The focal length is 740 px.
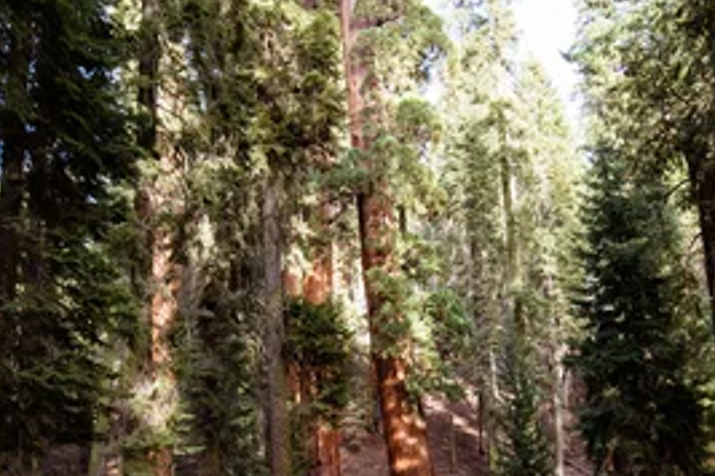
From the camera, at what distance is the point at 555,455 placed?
38.9 meters

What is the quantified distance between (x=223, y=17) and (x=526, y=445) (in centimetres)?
1942

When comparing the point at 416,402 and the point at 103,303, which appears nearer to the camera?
the point at 103,303

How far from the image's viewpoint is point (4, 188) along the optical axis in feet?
38.5

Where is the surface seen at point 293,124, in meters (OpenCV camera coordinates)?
(-1.49, -2.64, 17.84)

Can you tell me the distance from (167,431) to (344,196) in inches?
303

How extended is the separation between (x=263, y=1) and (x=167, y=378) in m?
9.19

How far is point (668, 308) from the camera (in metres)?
20.0

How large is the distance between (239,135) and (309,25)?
3.57m

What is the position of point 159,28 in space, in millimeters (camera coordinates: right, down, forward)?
(-3624, -3821, 14148)

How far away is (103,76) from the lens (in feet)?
38.0

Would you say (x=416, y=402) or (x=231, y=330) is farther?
(x=231, y=330)

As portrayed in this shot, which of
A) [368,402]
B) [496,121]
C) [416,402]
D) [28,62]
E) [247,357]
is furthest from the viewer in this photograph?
[496,121]

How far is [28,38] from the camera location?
8935 mm

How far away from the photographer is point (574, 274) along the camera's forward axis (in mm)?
32707

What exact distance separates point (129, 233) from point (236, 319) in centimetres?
761

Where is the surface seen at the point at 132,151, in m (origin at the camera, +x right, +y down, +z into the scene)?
(-3.25, -1.23, 11.01)

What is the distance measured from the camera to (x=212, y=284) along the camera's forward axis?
65.7ft

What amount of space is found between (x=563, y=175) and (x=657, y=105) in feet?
92.8

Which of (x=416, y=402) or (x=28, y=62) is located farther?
(x=416, y=402)

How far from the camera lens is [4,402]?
30.0 ft

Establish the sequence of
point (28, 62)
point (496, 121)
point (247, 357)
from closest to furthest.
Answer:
point (28, 62) < point (247, 357) < point (496, 121)

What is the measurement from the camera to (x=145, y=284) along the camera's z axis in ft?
42.7
